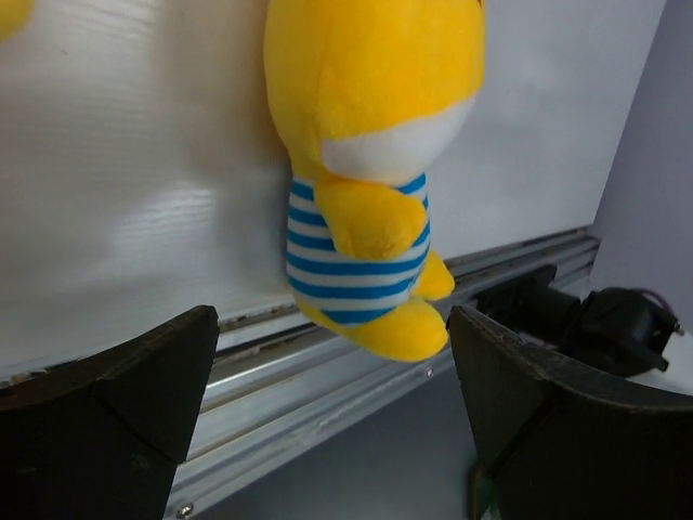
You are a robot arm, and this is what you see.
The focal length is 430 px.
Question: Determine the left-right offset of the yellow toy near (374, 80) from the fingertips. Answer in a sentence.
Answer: Compared with the fingertips, the yellow toy near (374, 80) sits off to the side by 1.4 cm to the right.

